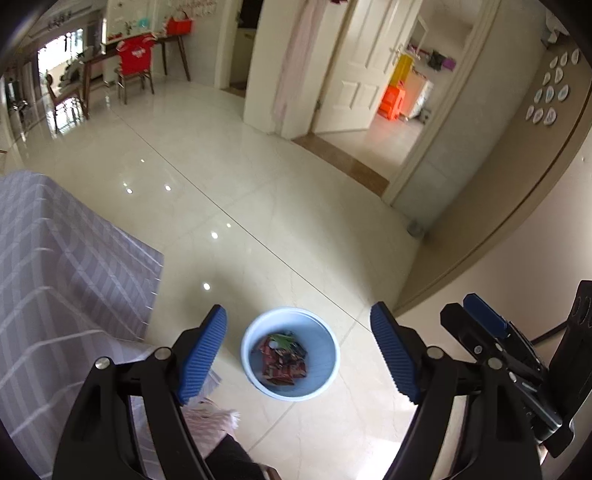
Q: Which is further off, pixel (320, 171) or pixel (315, 250)?
A: pixel (320, 171)
Q: From where this photo was taken, how far away is pixel (123, 213)? Roughly is fine.
A: approx. 89 cm
Q: Estimate how far from the lens pixel (199, 100) is. Roughly is fine.
A: approx. 180 cm
Q: I want to know how far pixel (199, 100) is from pixel (353, 419). Roughly is fine.
A: approx. 261 cm
